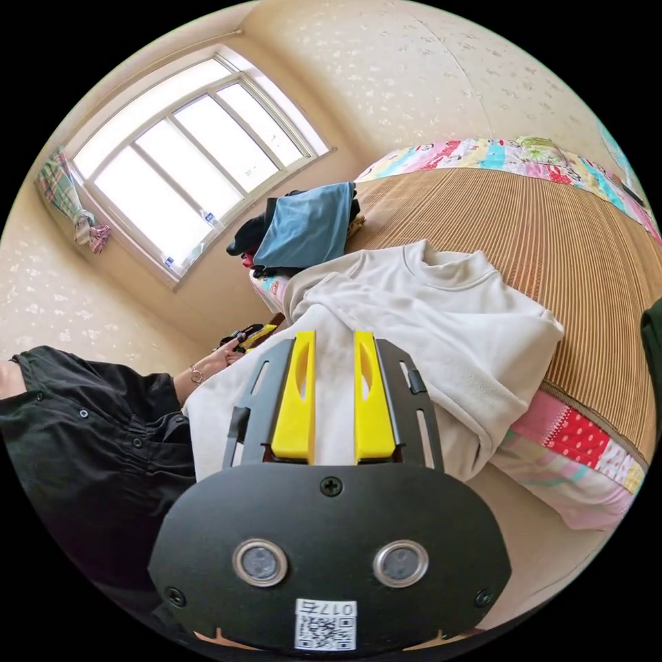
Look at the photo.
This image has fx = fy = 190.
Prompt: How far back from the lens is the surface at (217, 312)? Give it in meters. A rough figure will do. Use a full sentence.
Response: Along the camera's viewing axis, the surface at (217, 312) is 1.70 meters out.

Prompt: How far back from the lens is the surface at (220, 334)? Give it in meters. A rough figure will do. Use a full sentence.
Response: Along the camera's viewing axis, the surface at (220, 334) is 1.78 meters out.

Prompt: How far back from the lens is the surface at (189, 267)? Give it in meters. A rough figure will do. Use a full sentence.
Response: Along the camera's viewing axis, the surface at (189, 267) is 1.42 meters out.

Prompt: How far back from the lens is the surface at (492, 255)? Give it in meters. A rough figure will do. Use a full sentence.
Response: Along the camera's viewing axis, the surface at (492, 255) is 0.34 meters out.

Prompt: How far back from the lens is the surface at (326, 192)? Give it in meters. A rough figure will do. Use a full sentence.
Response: Along the camera's viewing axis, the surface at (326, 192) is 0.65 meters out.

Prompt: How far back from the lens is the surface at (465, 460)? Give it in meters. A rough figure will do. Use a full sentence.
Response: Along the camera's viewing axis, the surface at (465, 460) is 0.18 meters out.

